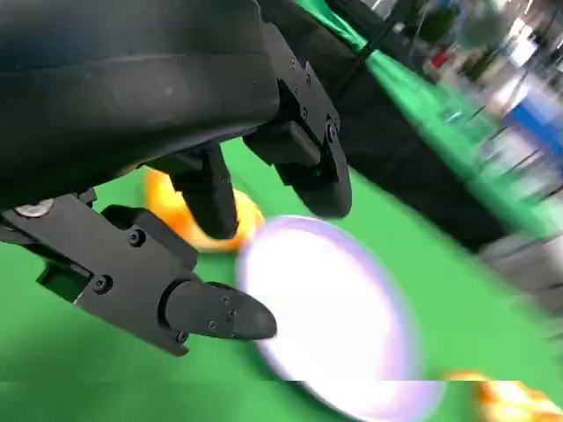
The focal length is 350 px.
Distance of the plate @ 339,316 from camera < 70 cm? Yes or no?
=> yes
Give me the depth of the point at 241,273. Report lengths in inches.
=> Estimated at 11.6 in.
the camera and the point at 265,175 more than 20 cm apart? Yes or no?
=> yes
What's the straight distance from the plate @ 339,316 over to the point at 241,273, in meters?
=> Estimated: 0.100 m.
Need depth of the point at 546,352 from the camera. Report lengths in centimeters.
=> 46.9 cm.
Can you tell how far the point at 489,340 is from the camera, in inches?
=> Close to 16.5 in.
